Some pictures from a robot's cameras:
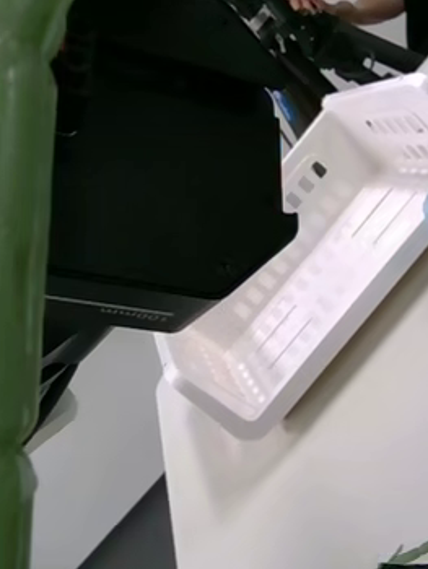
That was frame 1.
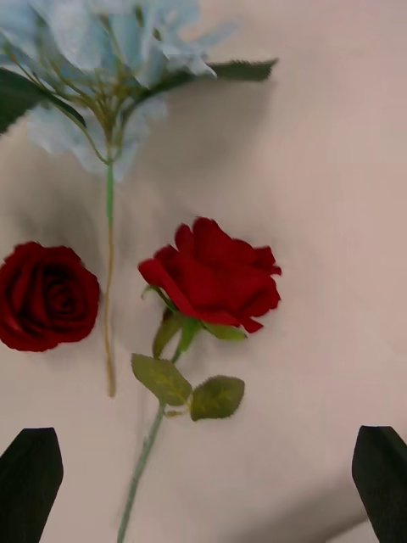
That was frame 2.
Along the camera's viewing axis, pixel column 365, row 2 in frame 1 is 55.5 inches out.
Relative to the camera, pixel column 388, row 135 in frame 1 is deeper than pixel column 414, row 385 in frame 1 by 8.7 inches.
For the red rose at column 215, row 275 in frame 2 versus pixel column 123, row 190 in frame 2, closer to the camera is the red rose at column 215, row 275 in frame 2.
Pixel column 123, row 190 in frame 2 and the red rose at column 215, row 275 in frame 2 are 4.7 inches apart.
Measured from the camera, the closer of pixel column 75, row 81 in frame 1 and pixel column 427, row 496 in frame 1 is pixel column 75, row 81 in frame 1.
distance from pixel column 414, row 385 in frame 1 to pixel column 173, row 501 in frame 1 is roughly 13.1 inches
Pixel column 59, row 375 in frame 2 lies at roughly 12.0 inches from the camera.
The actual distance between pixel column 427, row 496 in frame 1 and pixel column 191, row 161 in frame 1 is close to 14.7 inches.
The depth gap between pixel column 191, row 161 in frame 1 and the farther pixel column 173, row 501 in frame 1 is 23.8 inches.
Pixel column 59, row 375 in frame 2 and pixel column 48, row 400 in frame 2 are 1.2 inches apart.
